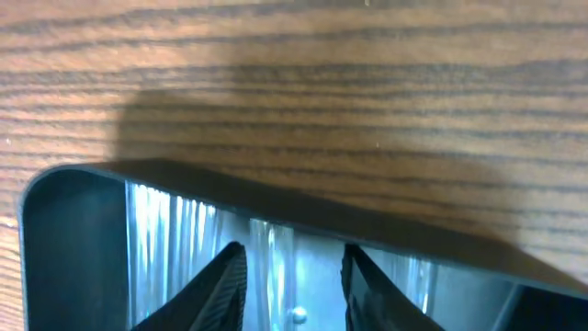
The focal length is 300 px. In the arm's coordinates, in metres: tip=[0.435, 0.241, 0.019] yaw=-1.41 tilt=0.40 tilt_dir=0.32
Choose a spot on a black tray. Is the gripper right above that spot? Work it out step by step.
Black tray: at (73, 229)
Where the gripper would land: (305, 222)
Error right in the image ≈ -0.084 m
Error up in the image ≈ 0.006 m, ignoring height (the point only appears below the landing spot because of the viewpoint)
Image right, in the arm's axes = (cos(yaw), sin(yaw)) = (cos(-1.41), sin(-1.41)) = (0.160, -0.987)
Image up, in the arm's axes = (-sin(yaw), cos(yaw)) = (0.987, 0.160)
Move = error right * image right + error up * image up = -0.084 * (0.160, -0.987) + 0.006 * (0.987, 0.160) = (-0.008, 0.084) m
New position = tip + move = (0.435, 0.241) + (-0.008, 0.084) = (0.427, 0.325) m
Distance to move = sqrt((-0.008)^2 + 0.084^2) = 0.084 m
Lined up (within 0.02 m)? 0.084 >= 0.02, so no
